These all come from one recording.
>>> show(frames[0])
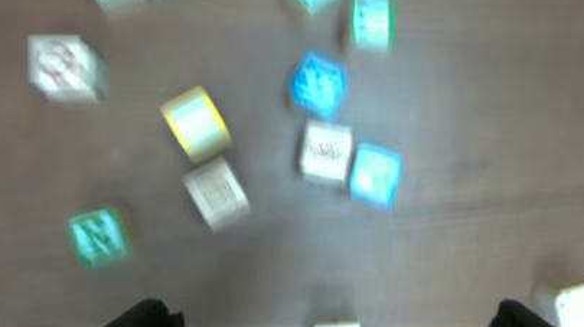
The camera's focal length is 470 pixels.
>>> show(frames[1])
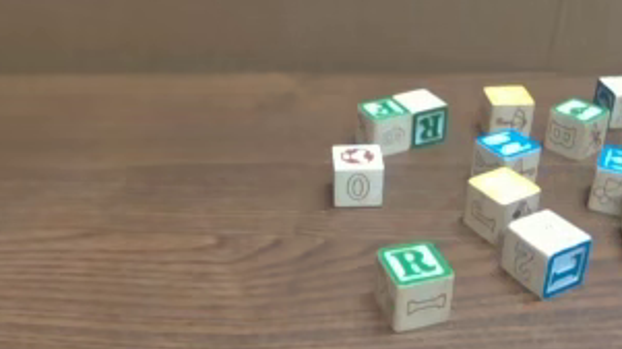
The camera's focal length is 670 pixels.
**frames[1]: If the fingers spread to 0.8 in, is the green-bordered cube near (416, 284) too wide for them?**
Yes

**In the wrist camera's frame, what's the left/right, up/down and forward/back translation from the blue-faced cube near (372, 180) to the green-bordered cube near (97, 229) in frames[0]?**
Left by 6.8 in, down by 1.2 in and back by 0.8 in

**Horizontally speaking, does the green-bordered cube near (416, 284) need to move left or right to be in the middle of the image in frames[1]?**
Left

